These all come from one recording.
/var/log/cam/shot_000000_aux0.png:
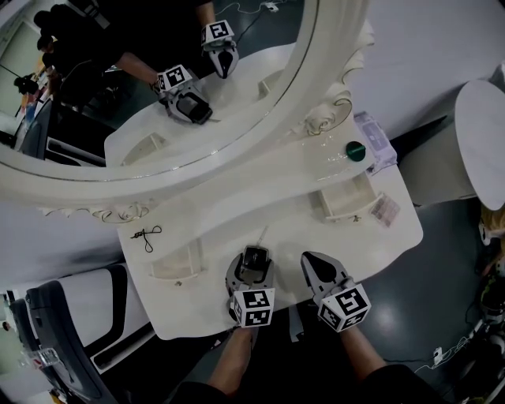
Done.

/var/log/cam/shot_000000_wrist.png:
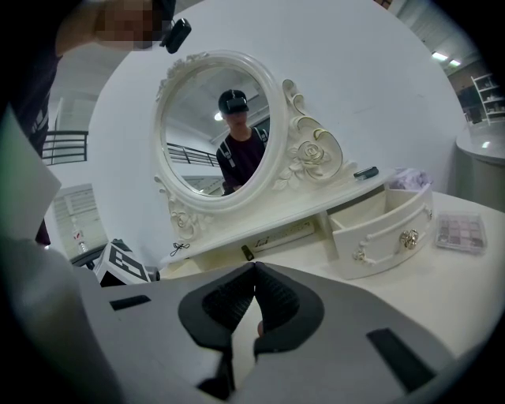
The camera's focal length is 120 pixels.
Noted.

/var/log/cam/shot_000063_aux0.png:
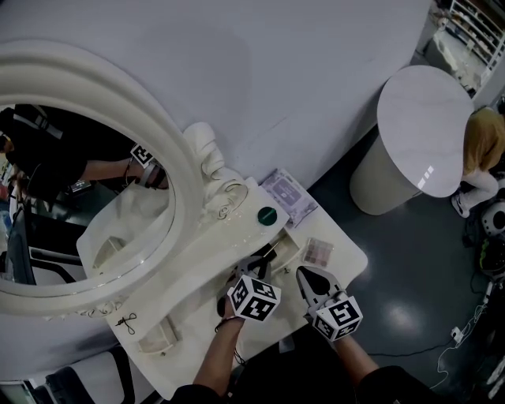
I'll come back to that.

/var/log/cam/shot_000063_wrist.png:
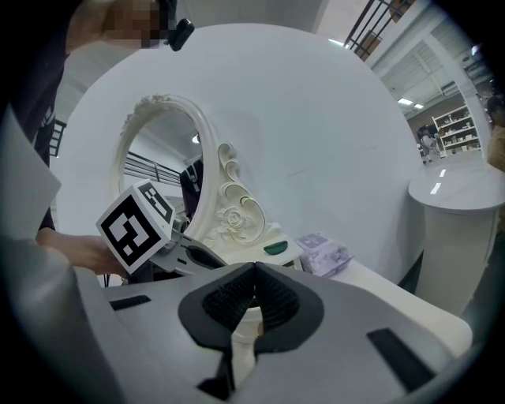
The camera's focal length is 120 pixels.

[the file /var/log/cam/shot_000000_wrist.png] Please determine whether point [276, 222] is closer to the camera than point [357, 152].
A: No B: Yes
B

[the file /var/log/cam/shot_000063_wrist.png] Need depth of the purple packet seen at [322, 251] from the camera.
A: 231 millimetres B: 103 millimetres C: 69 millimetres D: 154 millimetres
A

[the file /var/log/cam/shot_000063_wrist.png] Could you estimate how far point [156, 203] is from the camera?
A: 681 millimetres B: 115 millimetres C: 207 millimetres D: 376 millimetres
B

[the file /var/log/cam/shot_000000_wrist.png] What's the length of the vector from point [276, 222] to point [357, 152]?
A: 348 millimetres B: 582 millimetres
A

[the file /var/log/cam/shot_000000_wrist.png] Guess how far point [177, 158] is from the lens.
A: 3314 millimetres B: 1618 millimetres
A

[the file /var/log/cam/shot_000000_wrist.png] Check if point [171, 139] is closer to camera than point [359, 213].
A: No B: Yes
A

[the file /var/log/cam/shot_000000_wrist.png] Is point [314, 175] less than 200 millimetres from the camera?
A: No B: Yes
A

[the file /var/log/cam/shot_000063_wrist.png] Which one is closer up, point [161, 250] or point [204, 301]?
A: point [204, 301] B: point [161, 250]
A

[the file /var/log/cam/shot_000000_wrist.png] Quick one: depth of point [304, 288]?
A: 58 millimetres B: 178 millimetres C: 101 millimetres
A

